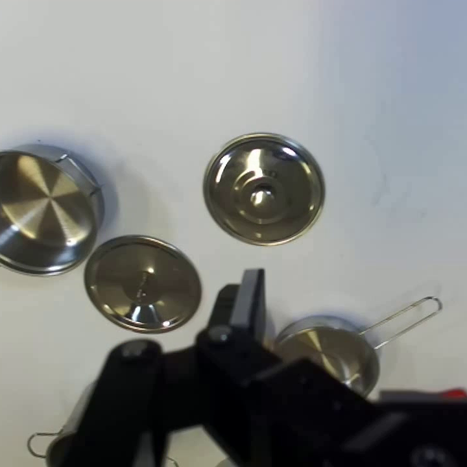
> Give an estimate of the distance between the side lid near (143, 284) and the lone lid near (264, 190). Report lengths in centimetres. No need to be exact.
I get 14 centimetres.
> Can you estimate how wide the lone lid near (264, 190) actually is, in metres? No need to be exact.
I'd say 0.09 metres.
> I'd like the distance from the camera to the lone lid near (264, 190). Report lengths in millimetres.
Close to 358 millimetres.
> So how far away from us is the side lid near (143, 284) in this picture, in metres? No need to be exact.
Roughly 0.40 metres from the viewpoint.
